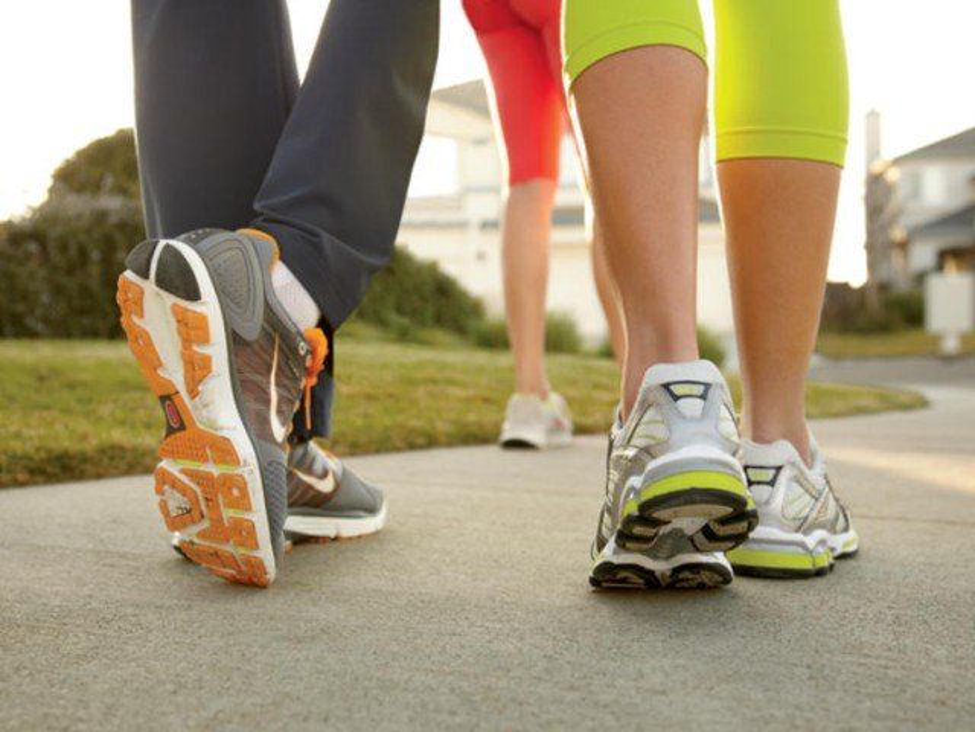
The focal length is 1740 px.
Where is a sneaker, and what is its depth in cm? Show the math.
Pixel: (218, 391)
Edge pixels: (203, 229), (242, 583)
Size in pixels = √((242 − 203)² + (583 − 229)²) = 356 px
True size ≈ 26.7 cm
Depth = focal length × true size / size in pixels = 1740 × 26.7 / 356 = 130.5 cm
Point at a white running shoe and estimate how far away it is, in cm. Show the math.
Pixel: (674, 485)
Edge pixels: (655, 586), (695, 362)
Size in pixels = √((695 − 655)² + (586 − 362)²) = 228 px
True size ≈ 16.4 cm
Depth = focal length × true size / size in pixels = 1740 × 16.4 / 228 = 125.2 cm
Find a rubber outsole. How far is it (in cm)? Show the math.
Pixel: (186, 446)
Edge pixels: (143, 244), (241, 583)
Size in pixels = √((241 − 143)² + (583 − 244)²) = 353 px
True size ≈ 26.2 cm
Depth = focal length × true size / size in pixels = 1740 × 26.2 / 353 = 129.1 cm
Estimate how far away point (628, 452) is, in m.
1.280
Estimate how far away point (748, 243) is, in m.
1.420
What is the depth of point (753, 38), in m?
1.425
